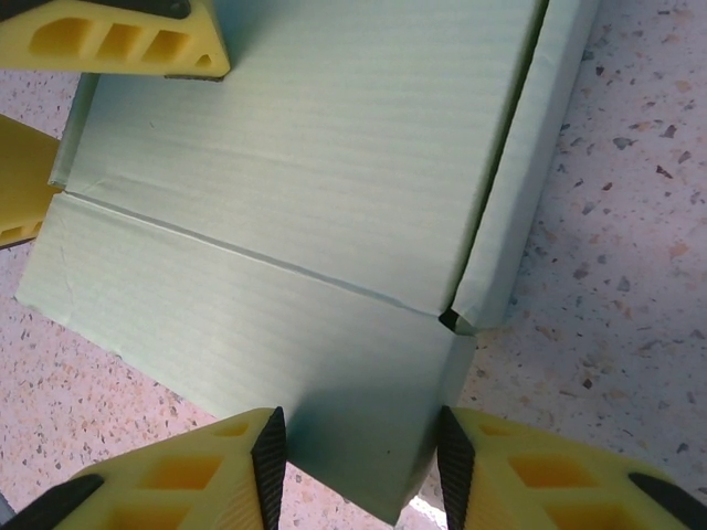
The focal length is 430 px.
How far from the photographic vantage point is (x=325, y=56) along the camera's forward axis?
0.106m

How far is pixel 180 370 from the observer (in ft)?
0.363

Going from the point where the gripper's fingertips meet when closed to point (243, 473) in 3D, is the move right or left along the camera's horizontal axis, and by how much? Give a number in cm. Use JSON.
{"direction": "left", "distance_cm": 1.8}

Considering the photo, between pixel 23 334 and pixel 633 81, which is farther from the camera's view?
pixel 23 334

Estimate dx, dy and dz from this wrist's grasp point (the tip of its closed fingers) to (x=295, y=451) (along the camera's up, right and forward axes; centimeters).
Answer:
(-0.5, -1.4, 0.1)

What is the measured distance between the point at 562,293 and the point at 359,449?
6.5cm

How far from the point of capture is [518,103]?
0.085 m

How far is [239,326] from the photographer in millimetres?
105

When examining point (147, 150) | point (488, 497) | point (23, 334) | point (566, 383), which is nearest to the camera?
point (488, 497)

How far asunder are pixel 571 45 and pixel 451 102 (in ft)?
0.093

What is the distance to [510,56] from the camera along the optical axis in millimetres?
86

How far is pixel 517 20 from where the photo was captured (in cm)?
8.7

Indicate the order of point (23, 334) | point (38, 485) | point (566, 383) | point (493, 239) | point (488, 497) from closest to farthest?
point (488, 497) < point (493, 239) < point (566, 383) < point (38, 485) < point (23, 334)

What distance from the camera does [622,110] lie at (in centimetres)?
11.0

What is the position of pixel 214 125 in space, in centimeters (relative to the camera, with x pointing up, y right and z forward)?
(4.0, -3.9, 12.0)

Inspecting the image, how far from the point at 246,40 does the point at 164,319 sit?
8.0cm

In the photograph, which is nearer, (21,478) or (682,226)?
(682,226)

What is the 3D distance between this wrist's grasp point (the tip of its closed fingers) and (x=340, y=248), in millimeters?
40

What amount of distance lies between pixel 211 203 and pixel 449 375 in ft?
0.246

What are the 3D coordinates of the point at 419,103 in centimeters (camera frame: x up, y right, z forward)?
(3.6, 1.4, 9.3)

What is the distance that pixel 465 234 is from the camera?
0.278 ft

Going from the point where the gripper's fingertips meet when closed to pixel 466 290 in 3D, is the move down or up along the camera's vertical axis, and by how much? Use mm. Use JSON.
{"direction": "up", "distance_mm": 30}

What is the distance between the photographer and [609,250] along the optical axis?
0.107 meters

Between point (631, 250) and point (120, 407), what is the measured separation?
18.9 cm

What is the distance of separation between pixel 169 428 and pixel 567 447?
0.144 m

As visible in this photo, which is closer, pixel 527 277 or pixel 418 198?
pixel 418 198

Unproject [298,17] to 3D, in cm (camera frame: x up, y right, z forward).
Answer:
(6.6, -1.5, 11.2)
